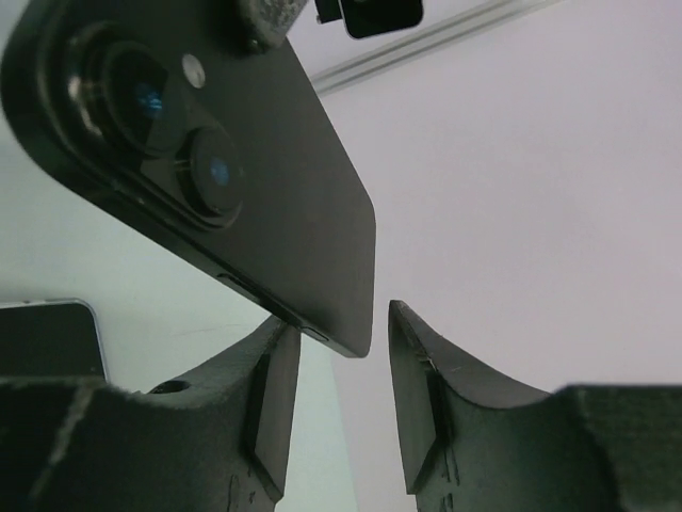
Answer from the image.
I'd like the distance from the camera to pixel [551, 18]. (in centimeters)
67.2 cm.
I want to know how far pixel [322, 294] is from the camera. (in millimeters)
127 mm.
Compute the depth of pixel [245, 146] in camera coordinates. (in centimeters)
9.1 cm.
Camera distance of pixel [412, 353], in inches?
3.7 in.
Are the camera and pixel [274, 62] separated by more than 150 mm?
No.
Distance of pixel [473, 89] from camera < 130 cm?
Yes.
